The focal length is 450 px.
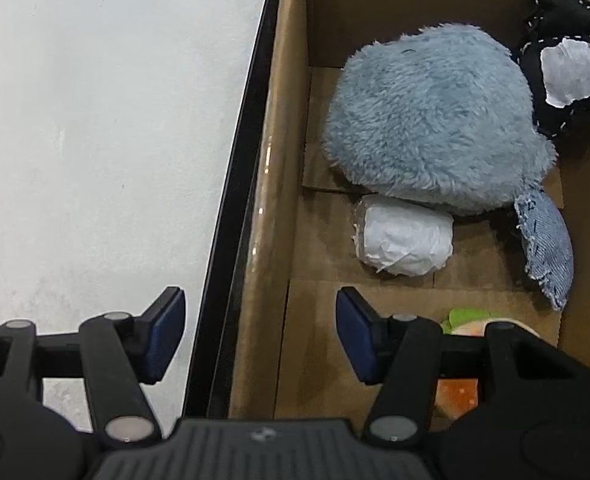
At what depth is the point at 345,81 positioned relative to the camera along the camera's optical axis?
0.163 m

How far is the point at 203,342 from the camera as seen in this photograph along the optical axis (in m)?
0.191

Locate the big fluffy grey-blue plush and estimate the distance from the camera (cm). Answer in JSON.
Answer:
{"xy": [431, 125], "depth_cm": 14.0}

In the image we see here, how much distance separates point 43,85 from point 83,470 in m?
0.279

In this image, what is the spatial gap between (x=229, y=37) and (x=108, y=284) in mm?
159

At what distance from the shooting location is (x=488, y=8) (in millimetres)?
154

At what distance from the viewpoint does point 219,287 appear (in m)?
0.200

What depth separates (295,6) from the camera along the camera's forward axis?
0.140 m

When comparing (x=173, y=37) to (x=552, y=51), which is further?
(x=173, y=37)

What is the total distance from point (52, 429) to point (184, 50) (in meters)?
0.241

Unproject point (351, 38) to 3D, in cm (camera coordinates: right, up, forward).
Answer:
(2.7, 9.0, 18.9)

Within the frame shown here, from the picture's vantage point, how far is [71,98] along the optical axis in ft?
0.816

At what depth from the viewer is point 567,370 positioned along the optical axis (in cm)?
7.5

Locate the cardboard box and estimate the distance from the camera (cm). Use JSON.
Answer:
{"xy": [280, 149], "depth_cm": 12.8}

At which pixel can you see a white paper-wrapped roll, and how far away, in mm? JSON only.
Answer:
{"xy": [404, 234], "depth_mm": 169}

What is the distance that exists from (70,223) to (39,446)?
0.204m

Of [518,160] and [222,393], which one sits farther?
[222,393]

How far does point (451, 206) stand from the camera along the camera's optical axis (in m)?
0.169

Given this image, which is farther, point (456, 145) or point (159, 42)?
point (159, 42)

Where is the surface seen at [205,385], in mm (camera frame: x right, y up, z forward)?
(-40, -68, 198)
